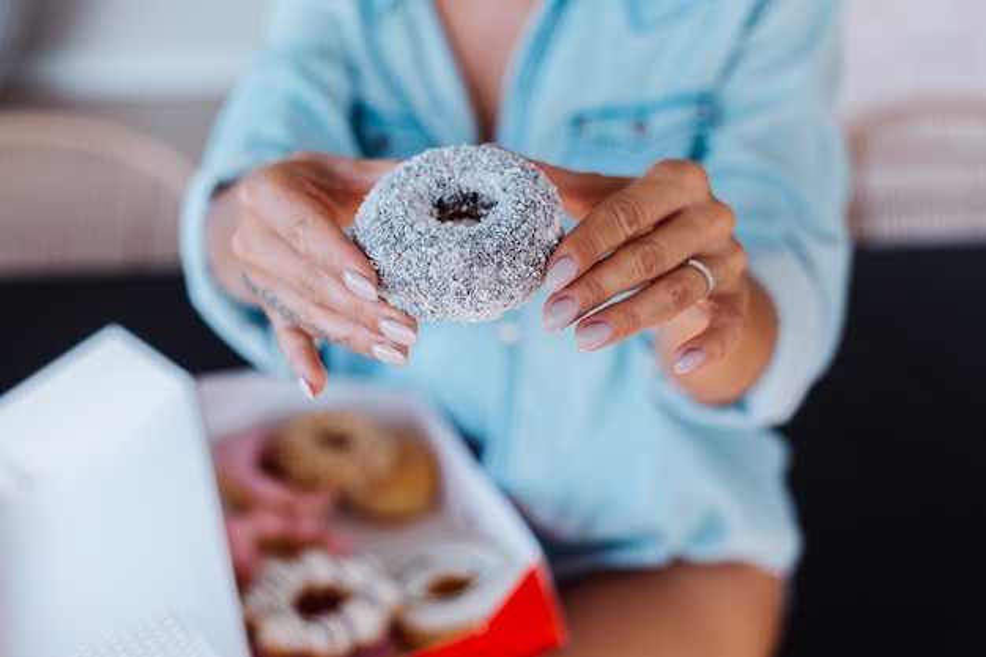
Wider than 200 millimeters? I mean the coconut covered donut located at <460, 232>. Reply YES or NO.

NO

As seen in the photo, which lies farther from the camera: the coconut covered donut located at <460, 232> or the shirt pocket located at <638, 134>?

Between the coconut covered donut located at <460, 232> and the shirt pocket located at <638, 134>, the one lying at greater depth is the shirt pocket.

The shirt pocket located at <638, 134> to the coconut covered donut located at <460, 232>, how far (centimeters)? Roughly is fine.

The distance from the shirt pocket located at <638, 134> to the coconut covered donut located at <460, 232> is 25 centimeters.

